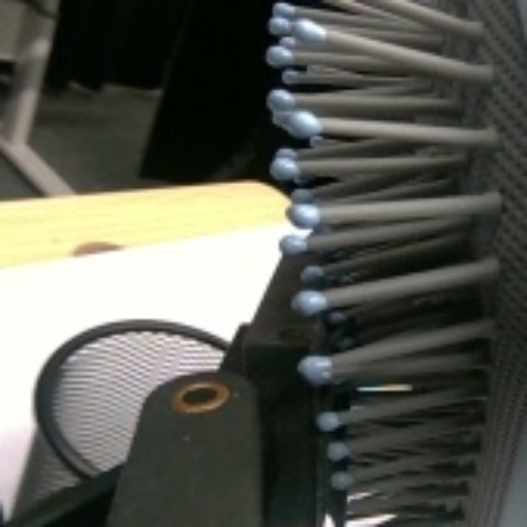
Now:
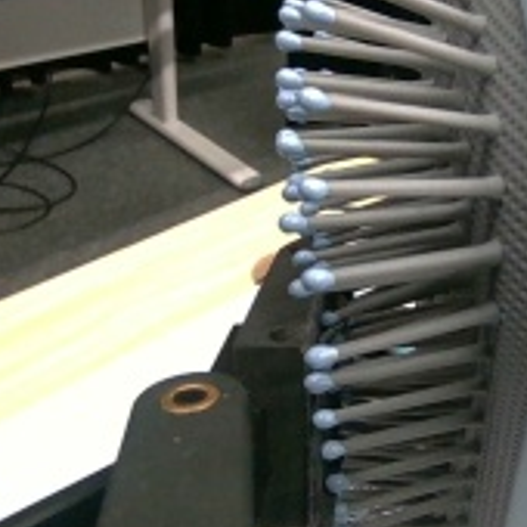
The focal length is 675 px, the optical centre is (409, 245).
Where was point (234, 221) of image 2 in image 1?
[67, 210]
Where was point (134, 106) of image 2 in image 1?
out of view
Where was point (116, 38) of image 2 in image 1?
out of view
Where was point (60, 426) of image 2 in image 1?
out of view
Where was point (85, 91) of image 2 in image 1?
out of view
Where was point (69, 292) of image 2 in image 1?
out of view
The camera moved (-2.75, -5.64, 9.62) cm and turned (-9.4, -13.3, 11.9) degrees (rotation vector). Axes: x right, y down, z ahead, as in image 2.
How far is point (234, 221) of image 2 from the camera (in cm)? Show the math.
Same point in image 1: (67, 210)
Lens distortion: small
Without the rotation = (67, 210) rotated by (9.4, 13.3, -11.9) degrees = (231, 157)
Parallax in y = 157 - 221 = -64 px
Pixels from centre = 157 - 245 = -88 px
Depth = (focal length * move down - pixels from centre * move ahead) / parallax = (675 * (-5.64) - (-88) * 9.62) / (-64) = (-3807 - (-846.56)) / (-64) = -2960.44 / (-64) = 46.3 cm
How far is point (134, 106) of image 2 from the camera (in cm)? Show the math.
Same point in image 1: out of view, so can't triangulate
Estimated depth ~ 180.0 cm
